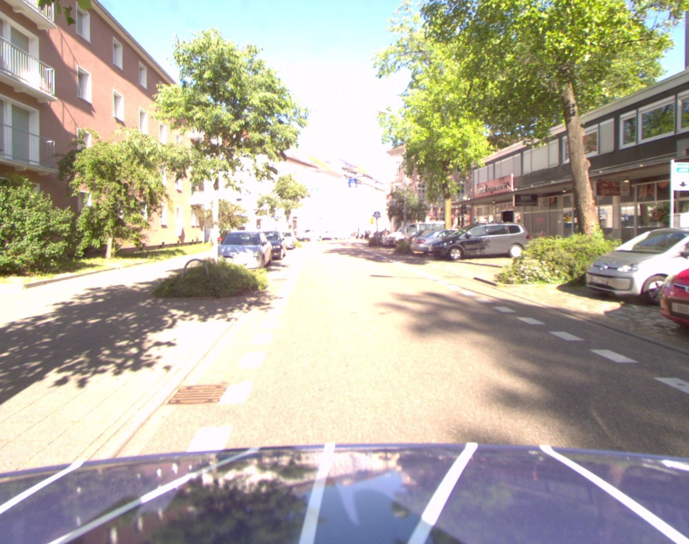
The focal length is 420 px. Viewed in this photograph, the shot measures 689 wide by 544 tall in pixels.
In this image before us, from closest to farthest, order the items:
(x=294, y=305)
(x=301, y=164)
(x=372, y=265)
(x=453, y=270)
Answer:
(x=294, y=305) < (x=453, y=270) < (x=372, y=265) < (x=301, y=164)

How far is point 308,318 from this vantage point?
7.97 m

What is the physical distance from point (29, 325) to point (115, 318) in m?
1.34

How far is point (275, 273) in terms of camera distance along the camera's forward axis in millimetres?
15519

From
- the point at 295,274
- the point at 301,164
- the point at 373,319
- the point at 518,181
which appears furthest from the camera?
the point at 301,164

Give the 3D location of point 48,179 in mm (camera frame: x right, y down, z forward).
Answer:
(-11690, -3633, 15838)

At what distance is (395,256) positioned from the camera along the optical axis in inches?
964

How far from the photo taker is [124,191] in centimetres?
1643

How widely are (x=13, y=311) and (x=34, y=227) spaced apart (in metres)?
3.99

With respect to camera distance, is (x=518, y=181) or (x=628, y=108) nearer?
(x=628, y=108)

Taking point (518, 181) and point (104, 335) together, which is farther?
point (518, 181)

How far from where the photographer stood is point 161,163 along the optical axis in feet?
30.7

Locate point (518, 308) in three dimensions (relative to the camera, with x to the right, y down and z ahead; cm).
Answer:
(367, 74, 917)

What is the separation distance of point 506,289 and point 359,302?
4183mm

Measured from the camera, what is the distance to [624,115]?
757 inches

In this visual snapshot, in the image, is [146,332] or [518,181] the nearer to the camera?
[146,332]

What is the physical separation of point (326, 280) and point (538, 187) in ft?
50.5

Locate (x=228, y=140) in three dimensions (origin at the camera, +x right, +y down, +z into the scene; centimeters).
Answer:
(-329, -370, 1142)

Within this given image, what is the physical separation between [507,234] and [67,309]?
17.7 m

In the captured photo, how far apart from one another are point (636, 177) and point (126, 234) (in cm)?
2147

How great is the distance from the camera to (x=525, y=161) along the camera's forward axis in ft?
93.0

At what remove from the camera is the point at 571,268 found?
36.1 feet

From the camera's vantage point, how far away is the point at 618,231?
2013 cm
